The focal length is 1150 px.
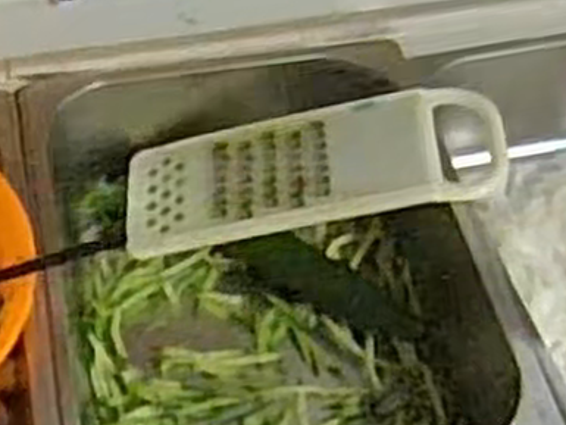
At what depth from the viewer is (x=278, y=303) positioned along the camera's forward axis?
0.78 m

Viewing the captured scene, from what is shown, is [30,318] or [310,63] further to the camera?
[310,63]

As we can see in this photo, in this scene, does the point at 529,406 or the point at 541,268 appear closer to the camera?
the point at 529,406

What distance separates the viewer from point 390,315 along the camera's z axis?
0.77 metres

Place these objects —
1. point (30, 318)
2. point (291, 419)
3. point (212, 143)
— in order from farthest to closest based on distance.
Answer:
point (212, 143)
point (291, 419)
point (30, 318)

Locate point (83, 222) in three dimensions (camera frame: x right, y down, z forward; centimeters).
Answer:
(-13.9, 0.8, 79.6)

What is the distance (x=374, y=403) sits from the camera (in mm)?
729

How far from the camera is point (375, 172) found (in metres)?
0.73

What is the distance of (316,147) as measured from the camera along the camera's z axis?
75.5cm

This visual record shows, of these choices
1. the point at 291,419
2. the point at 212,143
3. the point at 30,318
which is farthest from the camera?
the point at 212,143

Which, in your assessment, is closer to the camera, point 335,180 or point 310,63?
point 335,180

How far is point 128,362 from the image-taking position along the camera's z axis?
0.73 m

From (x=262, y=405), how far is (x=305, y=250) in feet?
0.39

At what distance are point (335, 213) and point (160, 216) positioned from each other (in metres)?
0.12

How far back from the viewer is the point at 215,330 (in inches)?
29.82

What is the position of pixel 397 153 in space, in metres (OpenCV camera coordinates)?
(0.072, -0.037, 0.732)

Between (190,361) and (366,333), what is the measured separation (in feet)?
0.38

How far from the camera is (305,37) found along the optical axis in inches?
31.53

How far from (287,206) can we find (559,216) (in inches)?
7.34

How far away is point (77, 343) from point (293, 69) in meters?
0.24

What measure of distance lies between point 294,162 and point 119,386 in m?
0.18

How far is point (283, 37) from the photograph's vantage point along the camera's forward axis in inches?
31.39

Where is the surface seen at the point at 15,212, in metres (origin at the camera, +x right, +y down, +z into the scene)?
(-0.155, 0.000, 0.657)
